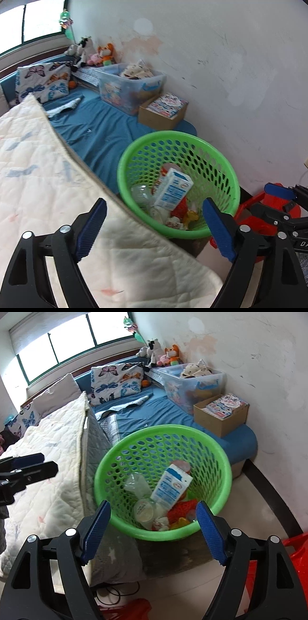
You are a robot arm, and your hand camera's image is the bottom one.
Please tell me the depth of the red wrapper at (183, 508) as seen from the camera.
~37.0 centimeters.
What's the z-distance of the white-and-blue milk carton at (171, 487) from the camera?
~34.2 centimeters.
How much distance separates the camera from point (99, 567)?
~16.1 centimeters.
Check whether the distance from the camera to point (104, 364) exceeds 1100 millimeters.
Yes.
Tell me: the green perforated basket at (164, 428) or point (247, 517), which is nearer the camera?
The green perforated basket at (164, 428).
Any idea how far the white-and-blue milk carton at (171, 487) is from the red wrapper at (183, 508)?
~7.7 centimeters.
